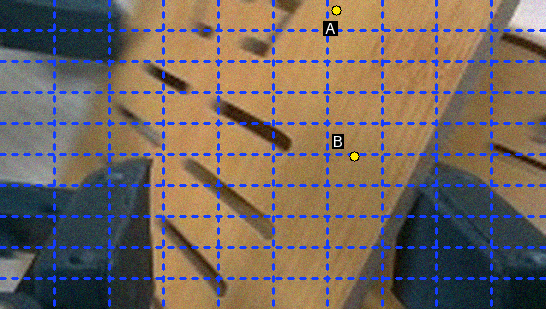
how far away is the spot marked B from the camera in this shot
0.10 meters
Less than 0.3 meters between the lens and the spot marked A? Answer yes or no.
yes
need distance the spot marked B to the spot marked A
0.03 meters
